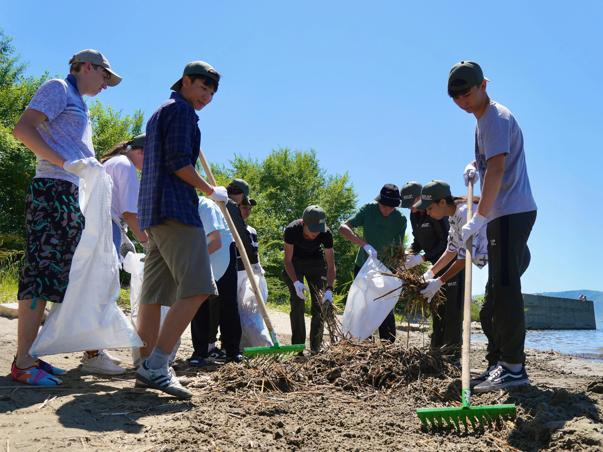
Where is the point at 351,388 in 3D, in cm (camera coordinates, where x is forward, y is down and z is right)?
(288, 107, 33)

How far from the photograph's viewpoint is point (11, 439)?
5.91 ft

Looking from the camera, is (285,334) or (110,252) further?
(285,334)

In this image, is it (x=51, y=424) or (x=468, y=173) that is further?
(x=468, y=173)

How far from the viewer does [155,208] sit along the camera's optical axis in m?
2.60

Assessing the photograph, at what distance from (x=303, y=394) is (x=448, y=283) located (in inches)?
73.1

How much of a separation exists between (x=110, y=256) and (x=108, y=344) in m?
0.53

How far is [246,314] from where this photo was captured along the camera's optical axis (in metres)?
4.40

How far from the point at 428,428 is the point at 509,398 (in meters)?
0.53

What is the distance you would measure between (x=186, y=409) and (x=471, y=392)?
1.65 m

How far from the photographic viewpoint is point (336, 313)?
5.02 metres

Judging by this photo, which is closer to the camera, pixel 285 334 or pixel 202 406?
pixel 202 406

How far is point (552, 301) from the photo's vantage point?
1838 cm

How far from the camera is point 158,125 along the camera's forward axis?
264 centimetres

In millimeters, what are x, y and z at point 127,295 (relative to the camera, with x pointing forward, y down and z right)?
(8828, 1377, -3447)

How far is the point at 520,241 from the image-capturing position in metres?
2.65

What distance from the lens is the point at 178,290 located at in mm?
2504

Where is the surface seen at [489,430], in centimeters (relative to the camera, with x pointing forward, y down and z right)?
(206, 97, 89)

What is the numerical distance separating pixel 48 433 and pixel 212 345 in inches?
98.4

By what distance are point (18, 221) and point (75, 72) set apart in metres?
14.8

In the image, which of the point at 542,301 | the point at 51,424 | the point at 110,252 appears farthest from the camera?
the point at 542,301

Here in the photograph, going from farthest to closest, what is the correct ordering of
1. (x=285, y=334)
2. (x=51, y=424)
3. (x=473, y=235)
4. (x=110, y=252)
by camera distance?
(x=285, y=334), (x=473, y=235), (x=110, y=252), (x=51, y=424)

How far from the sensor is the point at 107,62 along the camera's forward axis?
299 cm
